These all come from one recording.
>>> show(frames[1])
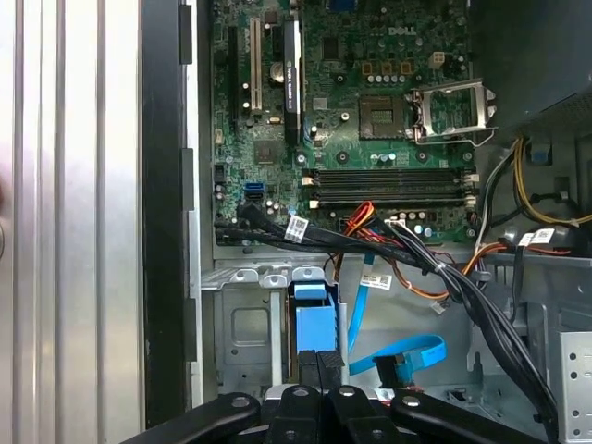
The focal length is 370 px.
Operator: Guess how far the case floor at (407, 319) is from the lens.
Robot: Approximately 354 millimeters
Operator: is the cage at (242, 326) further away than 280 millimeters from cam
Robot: Yes
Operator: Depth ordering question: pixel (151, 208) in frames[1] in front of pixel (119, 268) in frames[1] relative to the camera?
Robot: Yes
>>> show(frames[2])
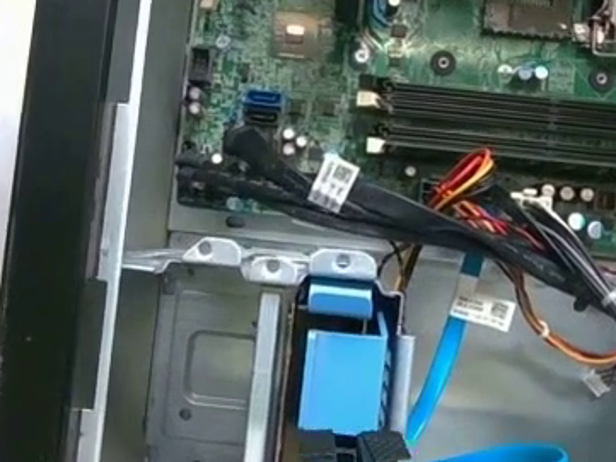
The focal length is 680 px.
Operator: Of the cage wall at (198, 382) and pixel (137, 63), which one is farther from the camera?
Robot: The cage wall at (198, 382)
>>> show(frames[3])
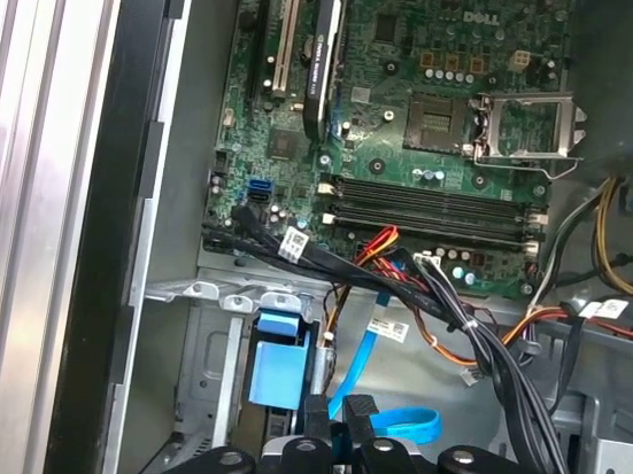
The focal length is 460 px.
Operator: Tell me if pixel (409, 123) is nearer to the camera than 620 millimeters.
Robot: Yes
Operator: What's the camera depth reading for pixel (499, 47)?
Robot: Approximately 337 millimeters
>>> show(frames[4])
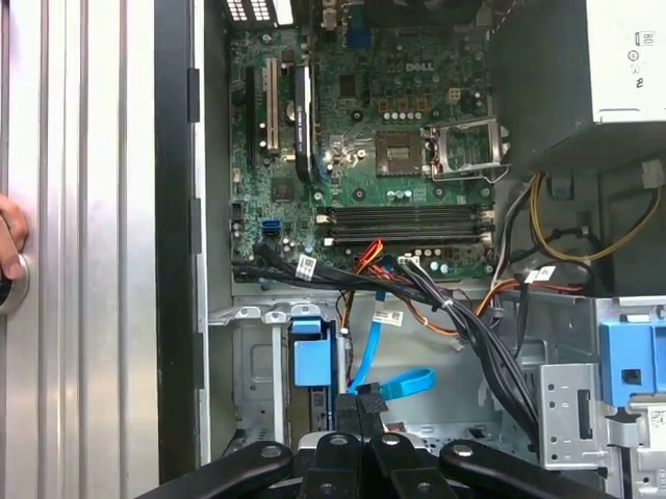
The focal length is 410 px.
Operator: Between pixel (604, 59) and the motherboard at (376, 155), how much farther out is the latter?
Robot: Approximately 138 millimeters
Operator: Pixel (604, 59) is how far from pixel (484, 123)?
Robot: Approximately 124 millimeters
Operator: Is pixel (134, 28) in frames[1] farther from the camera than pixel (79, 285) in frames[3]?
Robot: Yes
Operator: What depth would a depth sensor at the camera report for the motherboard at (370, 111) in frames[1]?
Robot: Approximately 342 millimeters
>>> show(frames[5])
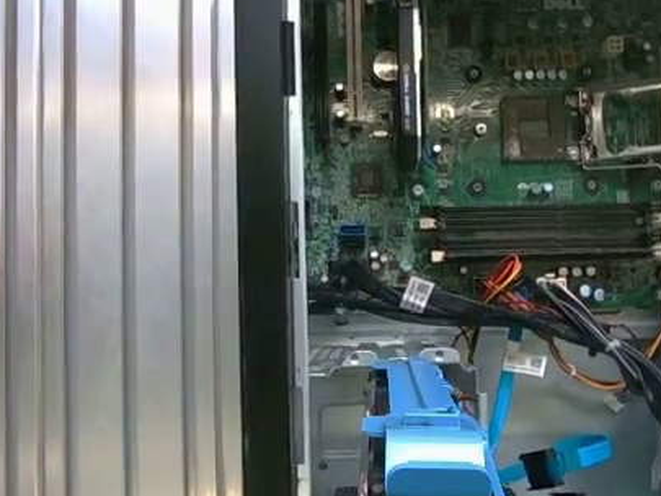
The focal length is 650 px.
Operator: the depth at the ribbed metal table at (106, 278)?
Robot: Approximately 445 millimeters
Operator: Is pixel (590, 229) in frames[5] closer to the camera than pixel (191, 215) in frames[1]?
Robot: No
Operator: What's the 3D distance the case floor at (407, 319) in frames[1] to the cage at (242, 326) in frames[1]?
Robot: Approximately 158 millimeters
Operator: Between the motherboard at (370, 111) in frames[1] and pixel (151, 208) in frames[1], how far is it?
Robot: Approximately 237 millimeters
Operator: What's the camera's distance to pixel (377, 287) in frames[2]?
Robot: Approximately 179 millimeters
